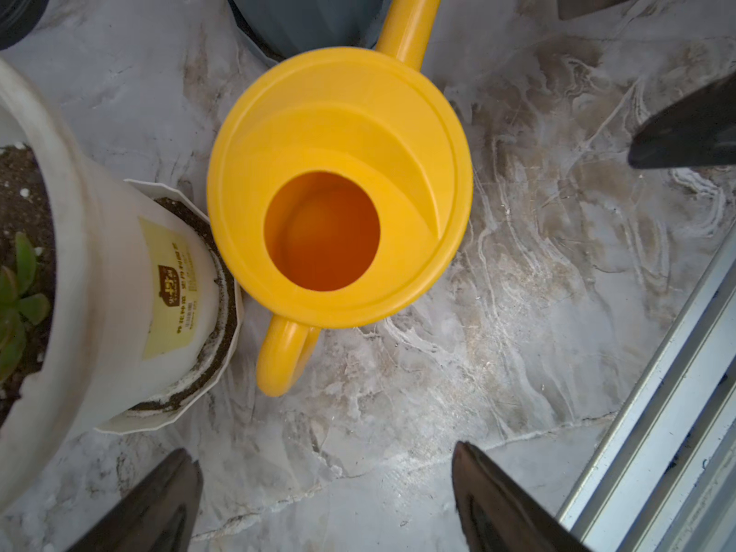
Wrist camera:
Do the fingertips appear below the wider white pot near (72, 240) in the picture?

Yes.

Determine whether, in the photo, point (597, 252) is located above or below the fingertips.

In the photo, point (597, 252) is above the fingertips.

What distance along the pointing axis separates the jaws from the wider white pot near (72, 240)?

Around 2.3 centimeters to go.

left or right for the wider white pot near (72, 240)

Hmm, left.

